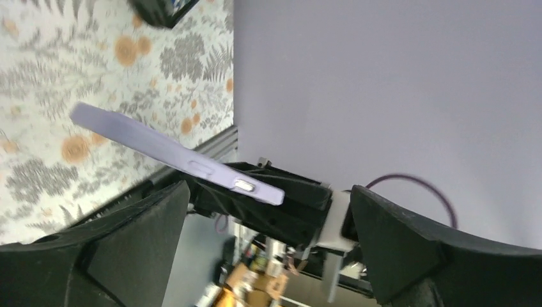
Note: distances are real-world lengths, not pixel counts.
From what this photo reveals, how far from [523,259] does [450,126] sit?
28.91 inches

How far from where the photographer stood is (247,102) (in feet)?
2.74

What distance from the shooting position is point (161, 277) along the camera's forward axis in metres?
0.11

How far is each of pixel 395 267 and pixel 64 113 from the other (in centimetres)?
43.2

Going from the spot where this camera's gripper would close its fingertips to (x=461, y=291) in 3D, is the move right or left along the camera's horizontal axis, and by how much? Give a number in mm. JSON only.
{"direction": "right", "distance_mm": 46}

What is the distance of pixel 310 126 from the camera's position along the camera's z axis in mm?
795

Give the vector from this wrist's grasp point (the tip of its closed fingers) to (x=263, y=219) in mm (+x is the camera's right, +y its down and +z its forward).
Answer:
(-6, 40, 107)

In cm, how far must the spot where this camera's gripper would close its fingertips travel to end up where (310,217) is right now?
12.7

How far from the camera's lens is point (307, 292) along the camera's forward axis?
3858mm

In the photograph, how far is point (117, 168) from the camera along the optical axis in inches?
18.38

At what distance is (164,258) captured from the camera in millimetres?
117

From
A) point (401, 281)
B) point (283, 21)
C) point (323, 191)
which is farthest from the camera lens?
point (283, 21)

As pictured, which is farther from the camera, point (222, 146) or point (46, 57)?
point (222, 146)

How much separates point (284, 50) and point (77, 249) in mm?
745

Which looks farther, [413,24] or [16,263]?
[413,24]

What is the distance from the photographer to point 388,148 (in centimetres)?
73.8

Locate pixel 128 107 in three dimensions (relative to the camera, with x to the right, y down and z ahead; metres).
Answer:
(-0.245, -0.084, 0.464)

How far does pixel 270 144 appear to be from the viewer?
868 mm

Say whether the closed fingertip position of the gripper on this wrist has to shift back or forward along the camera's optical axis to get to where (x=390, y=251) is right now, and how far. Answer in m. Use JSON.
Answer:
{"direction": "back", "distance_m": 0.050}

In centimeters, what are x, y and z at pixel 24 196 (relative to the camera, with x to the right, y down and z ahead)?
(-31.1, 5.0, 34.1)

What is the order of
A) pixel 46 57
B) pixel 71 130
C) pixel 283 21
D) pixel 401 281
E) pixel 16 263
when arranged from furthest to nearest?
pixel 283 21 → pixel 71 130 → pixel 46 57 → pixel 401 281 → pixel 16 263

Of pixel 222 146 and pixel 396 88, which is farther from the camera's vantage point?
pixel 222 146

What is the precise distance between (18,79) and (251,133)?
609 millimetres

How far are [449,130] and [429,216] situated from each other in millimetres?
254

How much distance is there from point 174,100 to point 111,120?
470 mm

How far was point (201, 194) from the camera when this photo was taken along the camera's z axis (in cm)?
56.9

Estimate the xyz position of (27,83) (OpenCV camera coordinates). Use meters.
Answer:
(-0.289, -0.086, 0.321)
